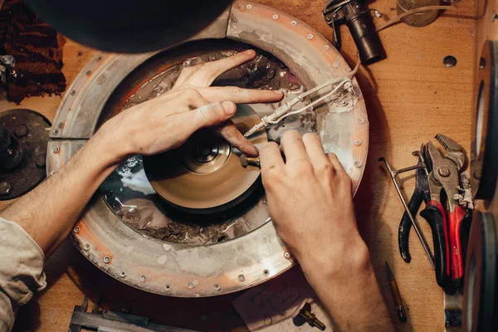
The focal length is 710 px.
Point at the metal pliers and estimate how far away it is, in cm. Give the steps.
Location: (456, 211)
Opposite edges: (441, 134), (457, 285)
Span in pixels = √((457 − 441)² + (285 − 134)²) = 152 px
True span ≈ 17.2 cm
Distance from the camera = focal length × true span ÷ span in pixels = 710 × 17.2 ÷ 152 = 80.3 cm
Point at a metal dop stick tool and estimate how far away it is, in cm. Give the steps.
Location: (407, 209)
Opposite edges: (383, 157), (433, 268)
Span in pixels = √((433 − 383)² + (268 − 157)²) = 122 px
True span ≈ 14.5 cm
Distance from the camera = focal length × true span ÷ span in pixels = 710 × 14.5 ÷ 122 = 84.4 cm
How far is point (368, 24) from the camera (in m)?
0.890
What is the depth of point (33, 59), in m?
0.945
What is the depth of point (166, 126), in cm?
79.0
